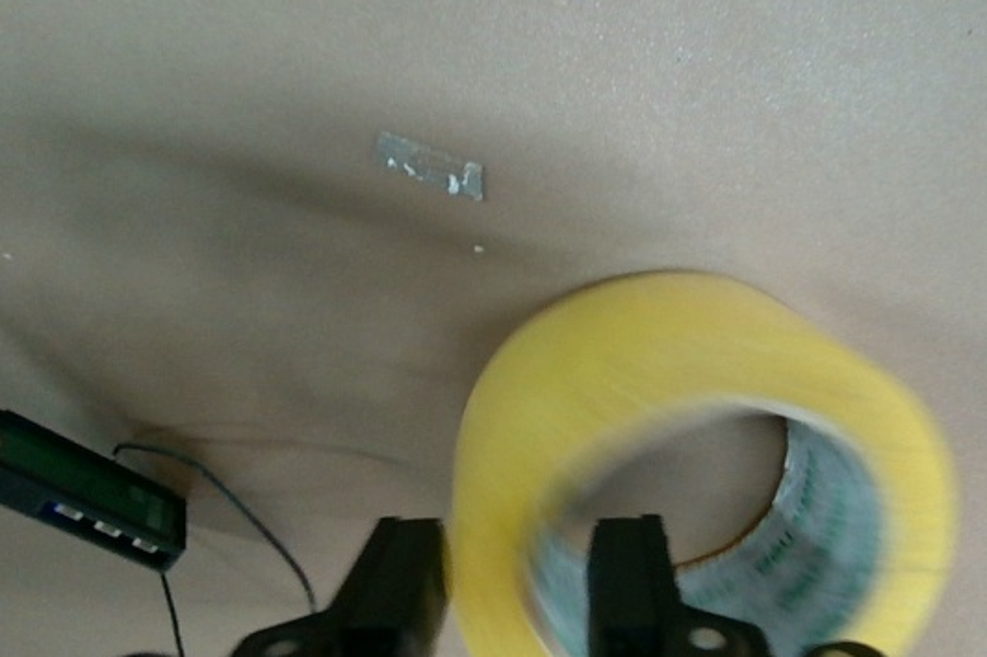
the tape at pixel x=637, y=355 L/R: right
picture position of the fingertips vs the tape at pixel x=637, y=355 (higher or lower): lower
